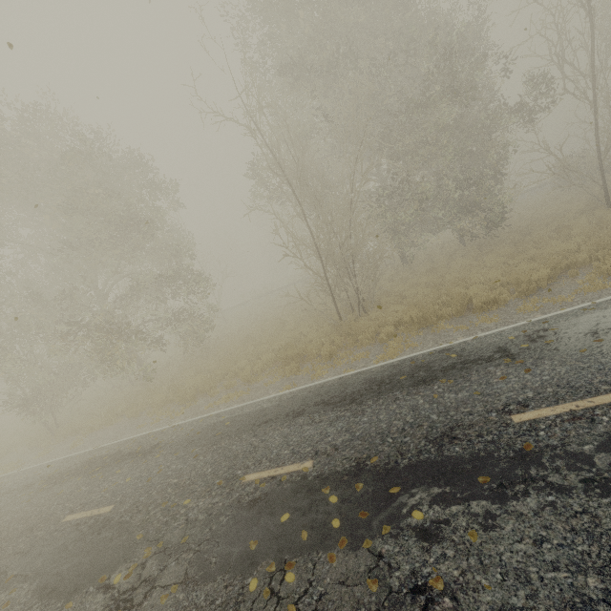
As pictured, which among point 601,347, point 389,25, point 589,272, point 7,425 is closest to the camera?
point 601,347

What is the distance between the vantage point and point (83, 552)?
233 inches

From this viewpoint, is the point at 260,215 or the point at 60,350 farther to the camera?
the point at 260,215

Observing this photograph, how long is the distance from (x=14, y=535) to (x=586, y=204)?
1048 inches

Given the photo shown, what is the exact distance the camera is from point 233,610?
12.5ft

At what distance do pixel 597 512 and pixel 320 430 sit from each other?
14.6 feet

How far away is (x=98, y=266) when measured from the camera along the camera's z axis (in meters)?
18.0

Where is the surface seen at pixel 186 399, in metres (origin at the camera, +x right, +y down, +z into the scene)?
(-5.02, 3.97, 12.90)

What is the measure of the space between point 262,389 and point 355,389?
4.30m

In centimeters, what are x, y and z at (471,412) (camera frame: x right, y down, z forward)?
(291, 189, 537)

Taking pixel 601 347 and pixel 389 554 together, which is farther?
pixel 601 347

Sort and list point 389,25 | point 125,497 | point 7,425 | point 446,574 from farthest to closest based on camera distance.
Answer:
point 7,425
point 389,25
point 125,497
point 446,574

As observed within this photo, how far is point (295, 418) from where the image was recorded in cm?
761

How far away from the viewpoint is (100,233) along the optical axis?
46.4ft

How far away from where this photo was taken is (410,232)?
19.1 meters

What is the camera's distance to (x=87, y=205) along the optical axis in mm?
13305

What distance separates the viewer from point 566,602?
2.74m

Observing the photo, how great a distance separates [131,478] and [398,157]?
1741 cm

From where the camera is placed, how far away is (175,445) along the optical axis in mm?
8875

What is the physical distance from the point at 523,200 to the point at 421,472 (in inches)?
1353

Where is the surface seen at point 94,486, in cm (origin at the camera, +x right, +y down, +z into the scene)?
(-574, 494, 834)

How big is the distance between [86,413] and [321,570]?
1912 cm

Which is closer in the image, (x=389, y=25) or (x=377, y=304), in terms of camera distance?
(x=377, y=304)
